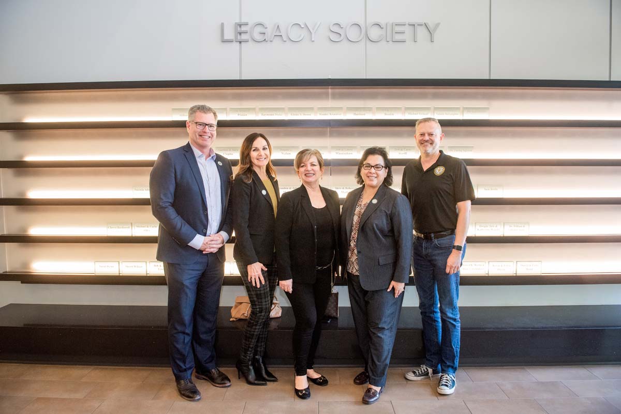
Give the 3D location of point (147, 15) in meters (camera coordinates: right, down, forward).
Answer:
(-1.41, -1.66, 3.20)

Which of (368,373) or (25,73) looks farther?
(25,73)

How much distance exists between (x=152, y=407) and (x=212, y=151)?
1617 mm

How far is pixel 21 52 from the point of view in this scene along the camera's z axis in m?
3.24

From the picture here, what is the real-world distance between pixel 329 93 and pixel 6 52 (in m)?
2.86

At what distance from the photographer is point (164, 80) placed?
10.3ft

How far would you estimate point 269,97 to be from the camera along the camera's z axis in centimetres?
318

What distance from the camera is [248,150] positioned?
2.21 m

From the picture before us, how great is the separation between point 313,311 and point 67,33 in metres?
3.20

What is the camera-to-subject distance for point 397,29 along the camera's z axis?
125 inches

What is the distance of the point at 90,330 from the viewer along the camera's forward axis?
8.75 feet

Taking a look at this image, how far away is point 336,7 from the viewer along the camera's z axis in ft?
10.5

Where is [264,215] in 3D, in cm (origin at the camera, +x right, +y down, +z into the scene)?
(-28, 5, 223)

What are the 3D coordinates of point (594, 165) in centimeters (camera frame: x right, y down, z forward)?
(228, -34, 296)

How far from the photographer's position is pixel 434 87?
3080 mm

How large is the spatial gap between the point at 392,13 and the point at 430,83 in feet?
2.55

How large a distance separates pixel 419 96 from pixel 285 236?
1858 millimetres

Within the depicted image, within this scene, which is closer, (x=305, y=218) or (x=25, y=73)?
(x=305, y=218)

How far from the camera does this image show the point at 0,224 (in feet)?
10.7

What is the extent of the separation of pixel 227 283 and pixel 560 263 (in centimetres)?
285
